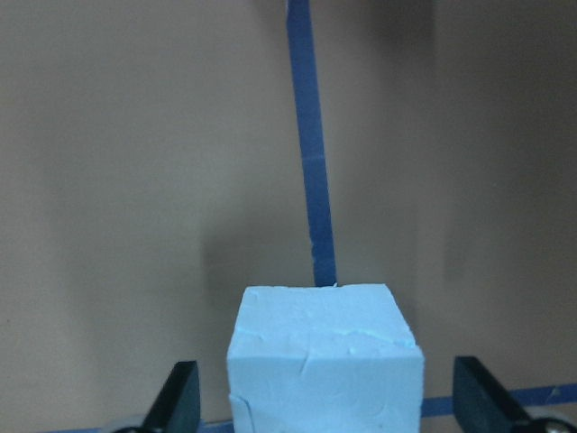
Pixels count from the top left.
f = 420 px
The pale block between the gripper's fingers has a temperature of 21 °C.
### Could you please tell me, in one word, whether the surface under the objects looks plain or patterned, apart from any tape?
Plain

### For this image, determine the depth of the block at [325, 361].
Approximately 128mm.

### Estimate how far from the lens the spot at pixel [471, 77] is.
168mm or so.

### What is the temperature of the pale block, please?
21 °C

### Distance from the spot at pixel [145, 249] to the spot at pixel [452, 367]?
About 149mm, straight-line.

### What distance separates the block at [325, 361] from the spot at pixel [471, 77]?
That's roughly 125mm.

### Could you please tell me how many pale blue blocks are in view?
Just one

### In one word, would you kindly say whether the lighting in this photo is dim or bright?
Dim

